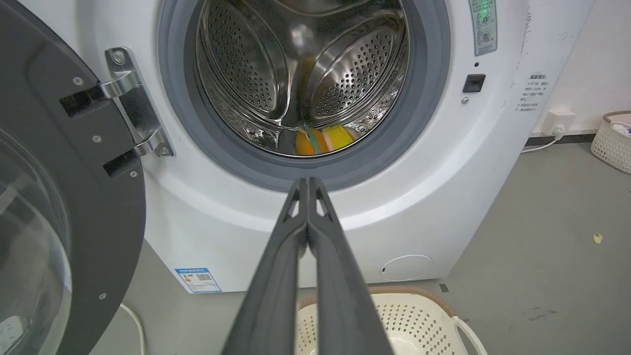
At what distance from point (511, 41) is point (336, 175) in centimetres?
27.1

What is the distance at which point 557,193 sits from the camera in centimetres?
78.0

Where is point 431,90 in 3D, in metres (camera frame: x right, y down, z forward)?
(0.151, -0.102, 0.297)

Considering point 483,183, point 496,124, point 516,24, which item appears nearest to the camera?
point 516,24

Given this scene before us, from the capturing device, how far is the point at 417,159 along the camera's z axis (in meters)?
0.365

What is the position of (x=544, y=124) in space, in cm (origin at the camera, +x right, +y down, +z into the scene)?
(94.7, -19.3, 92.3)

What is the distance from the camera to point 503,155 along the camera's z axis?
1.111 feet

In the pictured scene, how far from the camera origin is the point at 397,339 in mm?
486

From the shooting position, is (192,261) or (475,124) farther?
(192,261)

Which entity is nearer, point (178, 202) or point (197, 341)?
point (178, 202)

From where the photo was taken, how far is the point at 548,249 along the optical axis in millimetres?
630

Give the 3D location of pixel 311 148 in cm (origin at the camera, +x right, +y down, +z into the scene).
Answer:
(0.1, -5.3, 54.4)

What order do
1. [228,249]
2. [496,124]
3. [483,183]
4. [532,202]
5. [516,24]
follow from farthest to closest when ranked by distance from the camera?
1. [532,202]
2. [228,249]
3. [483,183]
4. [496,124]
5. [516,24]

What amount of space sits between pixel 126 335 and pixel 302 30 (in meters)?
0.820

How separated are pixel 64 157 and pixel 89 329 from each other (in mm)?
216

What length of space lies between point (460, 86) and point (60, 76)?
42.4 centimetres

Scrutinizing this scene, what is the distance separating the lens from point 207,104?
0.362m

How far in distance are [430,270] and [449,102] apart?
40.1cm

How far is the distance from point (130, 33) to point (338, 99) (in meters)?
0.494

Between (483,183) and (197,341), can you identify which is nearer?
(483,183)

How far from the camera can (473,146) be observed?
0.334 meters

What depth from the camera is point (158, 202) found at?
14.81 inches

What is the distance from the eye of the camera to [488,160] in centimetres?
34.3
